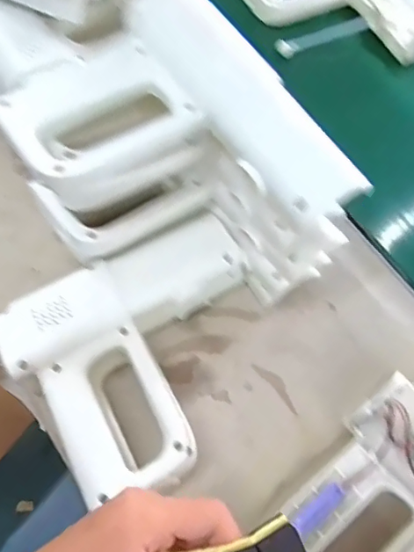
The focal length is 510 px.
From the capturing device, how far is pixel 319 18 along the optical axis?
0.66 m

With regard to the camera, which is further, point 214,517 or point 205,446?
point 205,446

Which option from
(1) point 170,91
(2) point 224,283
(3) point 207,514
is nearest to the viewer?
(3) point 207,514

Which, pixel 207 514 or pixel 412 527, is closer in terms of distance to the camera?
pixel 207 514

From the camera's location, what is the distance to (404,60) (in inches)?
25.17

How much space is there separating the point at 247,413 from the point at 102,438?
0.13 metres

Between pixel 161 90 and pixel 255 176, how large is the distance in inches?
3.82

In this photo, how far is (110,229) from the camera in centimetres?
42.4

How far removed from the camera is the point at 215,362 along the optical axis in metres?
0.45

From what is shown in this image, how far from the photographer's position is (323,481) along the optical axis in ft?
1.28

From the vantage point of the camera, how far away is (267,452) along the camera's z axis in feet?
1.39

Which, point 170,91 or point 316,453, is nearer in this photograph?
point 170,91

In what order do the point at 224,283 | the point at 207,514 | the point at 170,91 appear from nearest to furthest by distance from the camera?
the point at 207,514 < the point at 170,91 < the point at 224,283

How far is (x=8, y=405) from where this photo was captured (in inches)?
31.73

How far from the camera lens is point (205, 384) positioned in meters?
0.44

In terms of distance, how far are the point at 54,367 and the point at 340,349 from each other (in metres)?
0.25

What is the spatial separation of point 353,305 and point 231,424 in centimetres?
16.1

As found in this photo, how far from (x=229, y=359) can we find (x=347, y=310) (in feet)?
0.40

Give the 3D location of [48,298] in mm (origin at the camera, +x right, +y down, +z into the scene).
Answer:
(-124, 18, 398)

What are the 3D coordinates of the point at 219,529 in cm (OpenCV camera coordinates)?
(0.6, 12.8, 25.4)

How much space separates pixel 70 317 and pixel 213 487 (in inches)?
6.98

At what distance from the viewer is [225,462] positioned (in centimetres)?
41.9

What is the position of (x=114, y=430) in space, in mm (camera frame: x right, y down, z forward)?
(-70, 117, 382)
